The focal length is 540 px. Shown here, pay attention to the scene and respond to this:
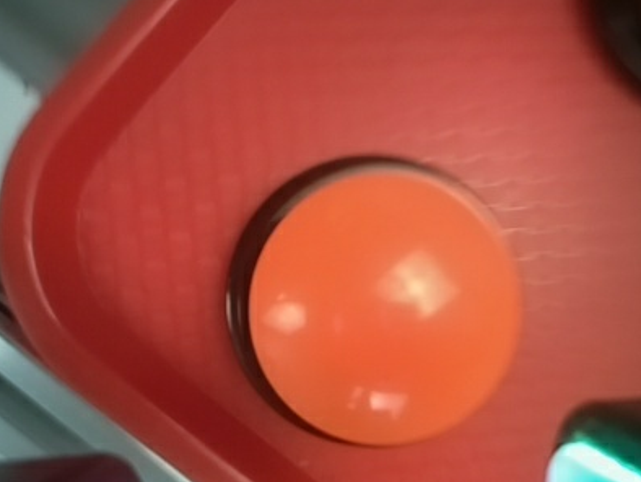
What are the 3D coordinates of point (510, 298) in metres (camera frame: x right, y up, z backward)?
(0.047, -0.014, -0.131)

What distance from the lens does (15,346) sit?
5.79 inches

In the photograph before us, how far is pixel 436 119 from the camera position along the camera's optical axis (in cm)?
16.5

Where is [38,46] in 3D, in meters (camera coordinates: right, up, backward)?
(-0.081, 0.056, -0.160)

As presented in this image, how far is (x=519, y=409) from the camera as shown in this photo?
0.530 ft

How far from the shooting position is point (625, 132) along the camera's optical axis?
17.0 cm

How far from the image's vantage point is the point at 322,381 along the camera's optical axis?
5.04 inches

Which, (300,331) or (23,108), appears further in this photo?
(23,108)

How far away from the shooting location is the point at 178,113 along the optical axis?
160mm

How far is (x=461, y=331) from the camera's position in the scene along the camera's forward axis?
0.130 meters

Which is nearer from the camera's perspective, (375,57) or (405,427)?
(405,427)

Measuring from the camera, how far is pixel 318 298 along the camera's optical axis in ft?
0.423

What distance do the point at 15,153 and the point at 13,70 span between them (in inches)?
1.30

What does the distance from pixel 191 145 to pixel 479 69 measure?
9.0cm

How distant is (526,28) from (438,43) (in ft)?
0.097

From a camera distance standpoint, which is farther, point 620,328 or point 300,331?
point 620,328

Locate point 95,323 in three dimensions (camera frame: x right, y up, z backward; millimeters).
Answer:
(-62, -22, -150)

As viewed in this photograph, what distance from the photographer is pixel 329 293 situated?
0.423 ft

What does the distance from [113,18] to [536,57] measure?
0.128 metres

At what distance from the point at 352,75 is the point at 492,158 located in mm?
50

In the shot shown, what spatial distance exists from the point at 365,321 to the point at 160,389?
0.205ft
